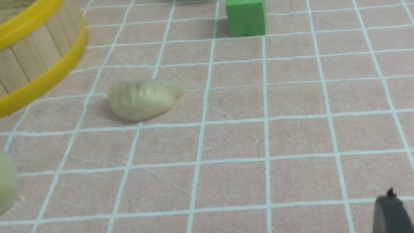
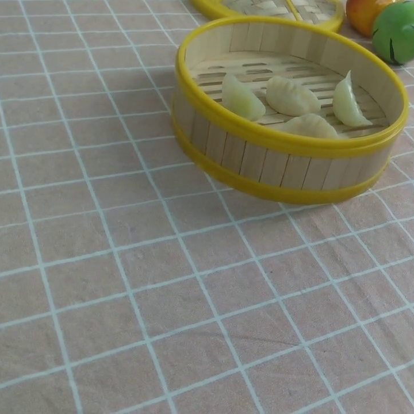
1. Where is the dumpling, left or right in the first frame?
left
